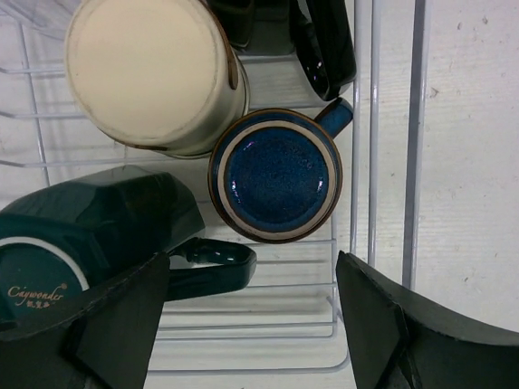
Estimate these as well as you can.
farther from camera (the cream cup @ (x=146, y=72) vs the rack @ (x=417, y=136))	The rack
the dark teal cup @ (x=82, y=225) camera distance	12.8 centimeters
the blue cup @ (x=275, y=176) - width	6.0 centimeters
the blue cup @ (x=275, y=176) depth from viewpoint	15.2 centimeters
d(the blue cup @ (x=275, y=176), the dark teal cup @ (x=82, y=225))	7.7 centimeters
